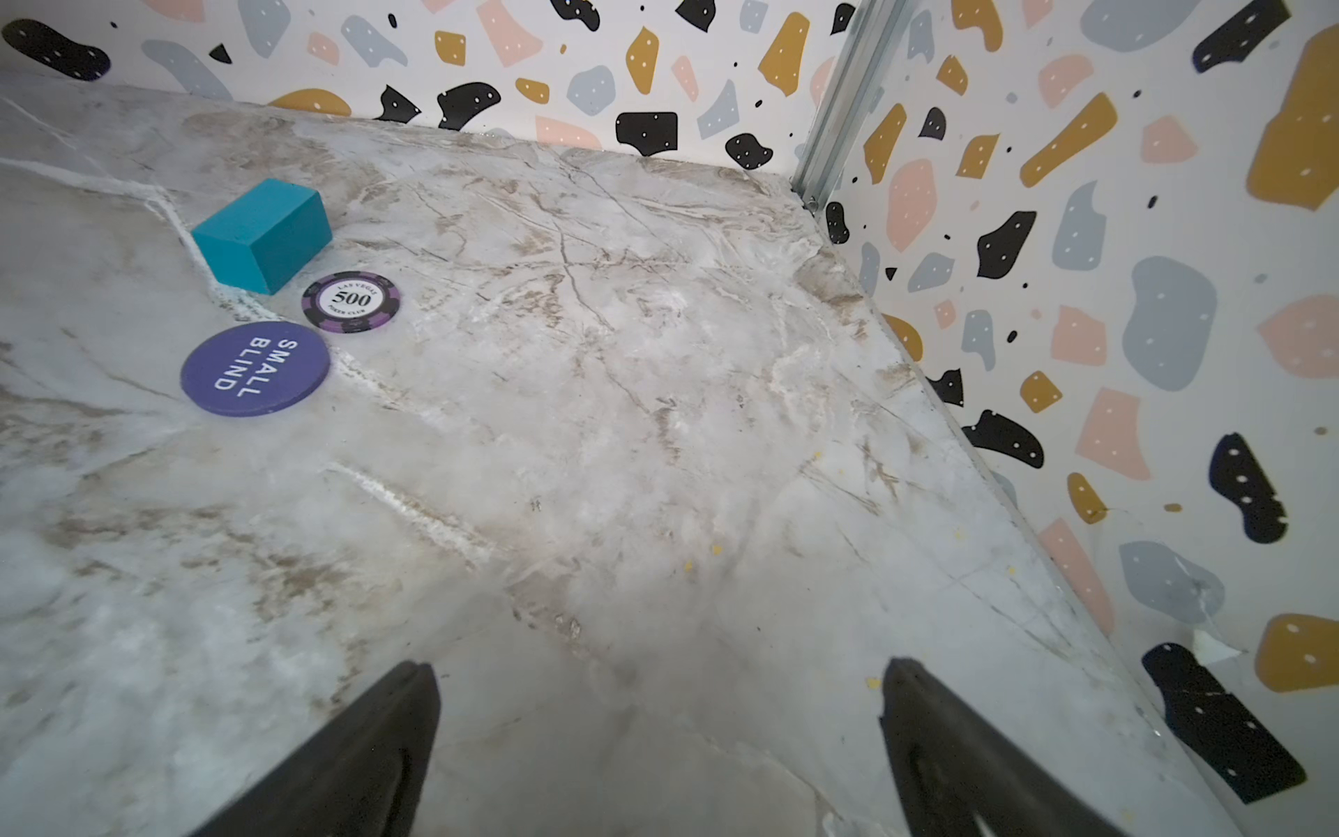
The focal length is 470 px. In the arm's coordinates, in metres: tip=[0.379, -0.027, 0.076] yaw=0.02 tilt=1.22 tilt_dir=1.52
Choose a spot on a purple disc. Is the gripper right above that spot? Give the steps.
Purple disc: at (258, 367)
Going straight down, the gripper lands at: (623, 748)
Gap right in the image ~ -0.158 m
Gap up in the image ~ 0.113 m
Image right, in the arm's axes = (cos(yaw), sin(yaw)) = (cos(0.02), sin(0.02)) = (1.000, 0.020)
Image up, in the arm's axes = (-sin(yaw), cos(yaw)) = (-0.020, 1.000)
Move = gap right * image right + gap up * image up = -0.158 * (1.000, 0.020) + 0.113 * (-0.020, 1.000) = (-0.160, 0.110) m
Target = tip + move = (0.379, -0.027) + (-0.160, 0.110) = (0.219, 0.083) m
Length of the move = sqrt((-0.160)**2 + 0.110**2) = 0.194 m
Lined up (within 0.02 m)? 0.194 >= 0.02, so no
